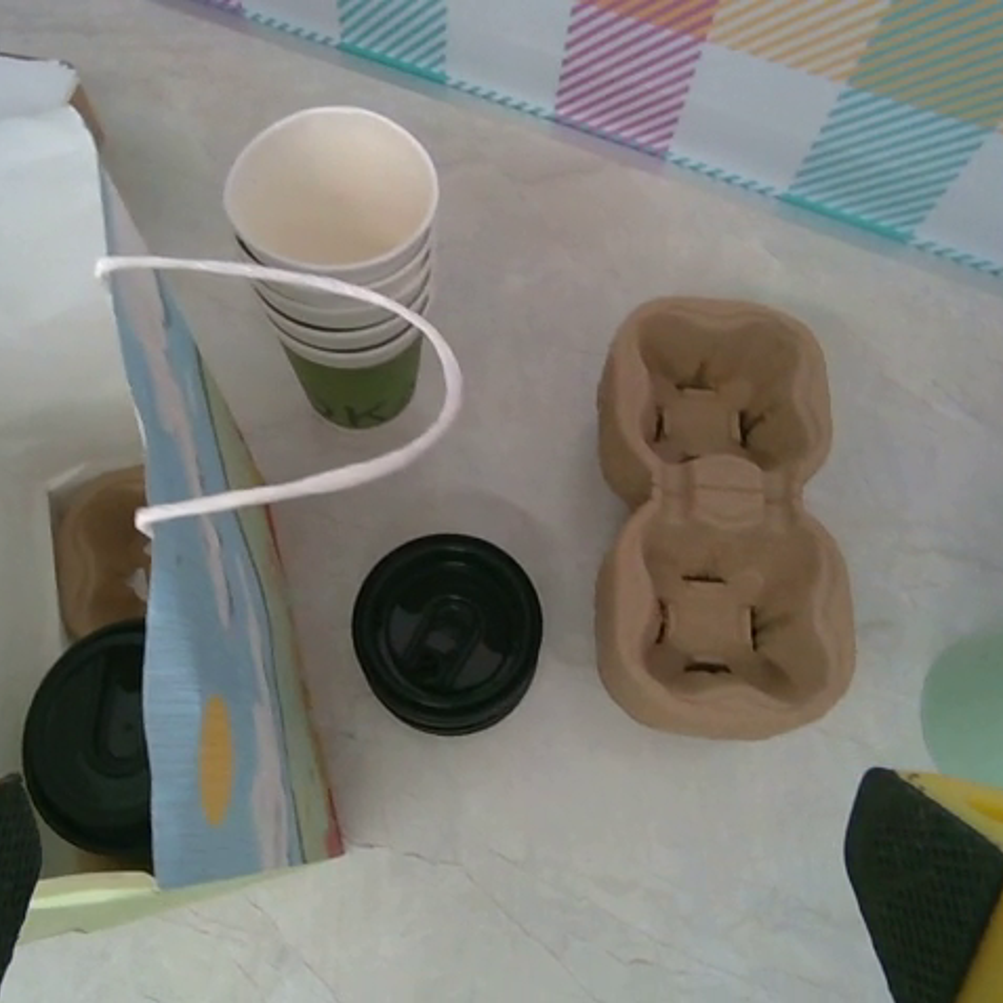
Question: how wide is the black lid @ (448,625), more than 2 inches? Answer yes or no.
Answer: yes

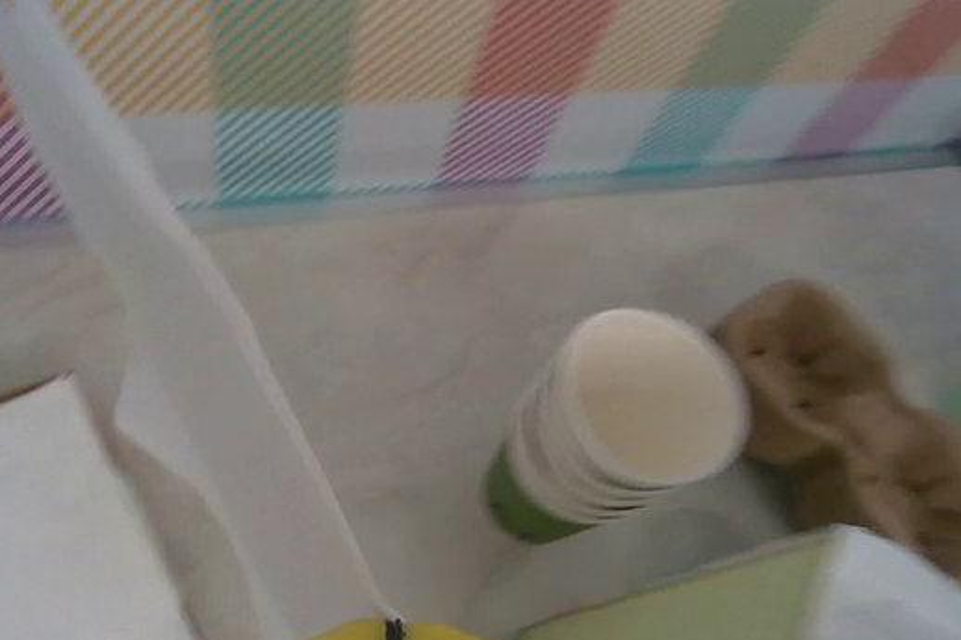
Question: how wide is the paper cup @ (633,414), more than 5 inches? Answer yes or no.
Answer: no

